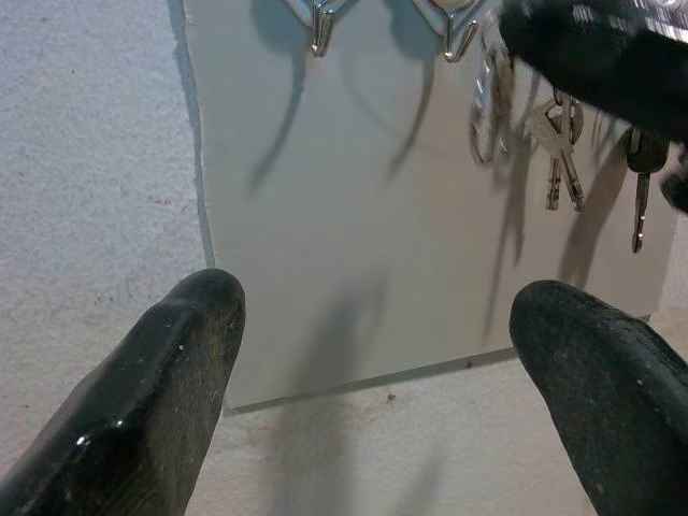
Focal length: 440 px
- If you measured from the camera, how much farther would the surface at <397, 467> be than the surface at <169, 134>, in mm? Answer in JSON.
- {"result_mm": 93}
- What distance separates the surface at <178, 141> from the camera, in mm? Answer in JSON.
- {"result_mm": 178}
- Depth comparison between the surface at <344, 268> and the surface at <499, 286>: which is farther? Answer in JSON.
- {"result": "surface at <499, 286>"}
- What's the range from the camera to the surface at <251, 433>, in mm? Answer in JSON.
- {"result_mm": 227}
